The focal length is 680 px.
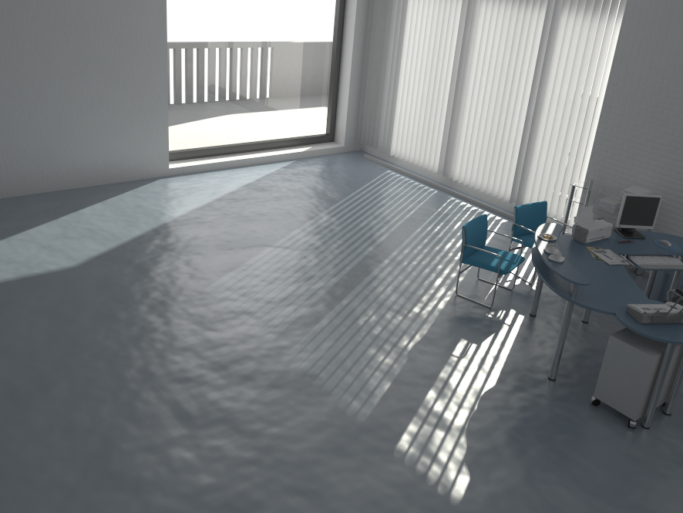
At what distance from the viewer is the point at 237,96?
31.9 ft

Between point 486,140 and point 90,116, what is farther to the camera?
point 486,140

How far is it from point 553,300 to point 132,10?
228 inches

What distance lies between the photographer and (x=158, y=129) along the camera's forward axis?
8.81 metres

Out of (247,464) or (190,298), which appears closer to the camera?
(247,464)

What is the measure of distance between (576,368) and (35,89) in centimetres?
641

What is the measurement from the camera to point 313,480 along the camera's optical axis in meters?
4.20

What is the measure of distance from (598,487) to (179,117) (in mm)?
7104

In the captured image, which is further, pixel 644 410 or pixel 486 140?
pixel 486 140

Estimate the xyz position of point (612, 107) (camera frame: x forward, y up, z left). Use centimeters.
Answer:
(739, 163, -297)

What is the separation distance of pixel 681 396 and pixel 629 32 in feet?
12.7

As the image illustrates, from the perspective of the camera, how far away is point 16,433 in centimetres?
438

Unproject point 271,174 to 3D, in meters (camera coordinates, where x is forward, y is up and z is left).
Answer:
(9.58, 1.15, 0.98)

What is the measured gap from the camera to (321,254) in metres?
7.26

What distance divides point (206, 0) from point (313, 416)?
20.6 feet

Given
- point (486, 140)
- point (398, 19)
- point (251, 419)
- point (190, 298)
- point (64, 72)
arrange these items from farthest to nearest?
point (398, 19), point (486, 140), point (64, 72), point (190, 298), point (251, 419)

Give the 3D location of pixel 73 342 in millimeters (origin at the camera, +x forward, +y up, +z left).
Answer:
(5359, -668, 2075)

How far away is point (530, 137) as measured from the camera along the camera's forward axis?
8.38m

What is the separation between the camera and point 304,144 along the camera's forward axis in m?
10.7

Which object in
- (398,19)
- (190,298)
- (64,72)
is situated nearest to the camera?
(190,298)

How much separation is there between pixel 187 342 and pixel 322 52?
622cm

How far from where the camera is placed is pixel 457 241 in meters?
7.91

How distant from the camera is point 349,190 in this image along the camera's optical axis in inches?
364
